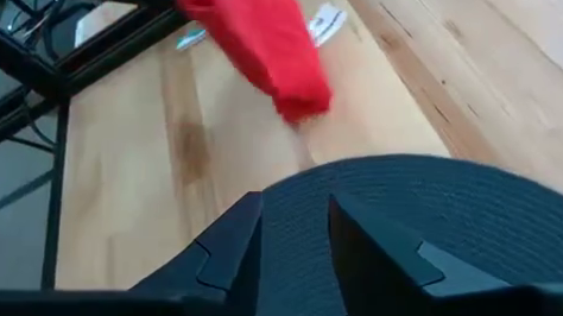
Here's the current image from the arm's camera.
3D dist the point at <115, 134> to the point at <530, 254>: 414 mm
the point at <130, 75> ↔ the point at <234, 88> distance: 179 mm
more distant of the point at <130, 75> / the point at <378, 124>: The point at <130, 75>
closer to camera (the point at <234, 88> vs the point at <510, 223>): The point at <510, 223>
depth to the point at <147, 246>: 354 mm
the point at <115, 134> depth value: 450 mm
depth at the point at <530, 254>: 228 mm
